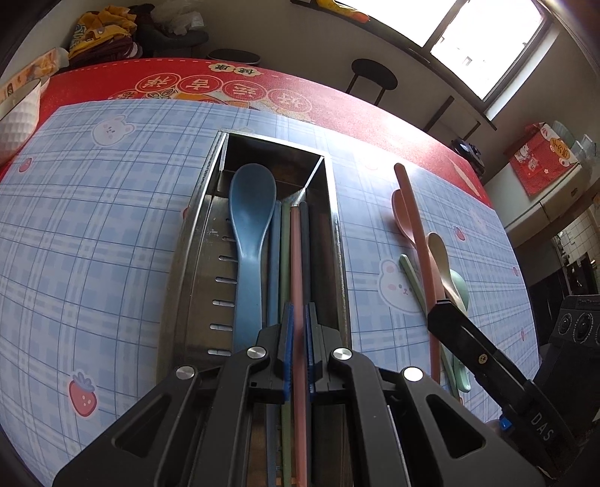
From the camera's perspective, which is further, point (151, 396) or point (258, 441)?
point (258, 441)

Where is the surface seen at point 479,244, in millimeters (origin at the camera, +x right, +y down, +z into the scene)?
(322, -9, 316)

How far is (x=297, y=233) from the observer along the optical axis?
0.177 metres

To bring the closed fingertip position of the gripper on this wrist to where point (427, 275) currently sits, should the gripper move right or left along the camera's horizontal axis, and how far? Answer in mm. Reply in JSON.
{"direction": "right", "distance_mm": 70}

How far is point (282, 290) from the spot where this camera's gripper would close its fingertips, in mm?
27

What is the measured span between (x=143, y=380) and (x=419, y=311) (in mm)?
229

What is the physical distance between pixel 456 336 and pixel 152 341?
0.559 feet

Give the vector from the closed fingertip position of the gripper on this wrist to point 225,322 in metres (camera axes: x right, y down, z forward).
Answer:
(-0.045, 0.011, 0.004)

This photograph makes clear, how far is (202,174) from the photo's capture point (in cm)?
13.2

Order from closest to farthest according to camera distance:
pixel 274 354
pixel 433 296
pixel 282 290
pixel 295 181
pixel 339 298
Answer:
pixel 274 354, pixel 433 296, pixel 339 298, pixel 282 290, pixel 295 181

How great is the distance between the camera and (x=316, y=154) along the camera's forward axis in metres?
0.182

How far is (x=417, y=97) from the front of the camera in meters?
0.990

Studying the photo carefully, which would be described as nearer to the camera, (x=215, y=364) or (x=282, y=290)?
(x=215, y=364)

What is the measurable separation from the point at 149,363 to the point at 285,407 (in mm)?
86

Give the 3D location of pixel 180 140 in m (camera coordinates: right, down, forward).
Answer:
(-0.119, -0.110, 0.193)

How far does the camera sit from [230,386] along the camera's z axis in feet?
0.205

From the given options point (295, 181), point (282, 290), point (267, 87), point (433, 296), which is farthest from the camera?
point (267, 87)

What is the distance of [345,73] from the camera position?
89.7cm

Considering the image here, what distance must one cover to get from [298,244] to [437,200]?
276mm

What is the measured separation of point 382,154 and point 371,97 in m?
0.982

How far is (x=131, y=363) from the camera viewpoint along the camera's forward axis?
0.326ft

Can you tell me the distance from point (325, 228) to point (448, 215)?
10.54 inches

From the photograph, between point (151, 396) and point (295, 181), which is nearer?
point (151, 396)

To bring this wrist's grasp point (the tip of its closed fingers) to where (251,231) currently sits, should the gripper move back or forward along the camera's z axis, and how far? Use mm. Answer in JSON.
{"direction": "forward", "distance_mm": 26}

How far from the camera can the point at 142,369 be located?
101 millimetres

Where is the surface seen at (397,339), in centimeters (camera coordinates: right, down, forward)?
(8.4, 7.6, 17.1)

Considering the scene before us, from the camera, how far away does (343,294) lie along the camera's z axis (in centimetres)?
12.7
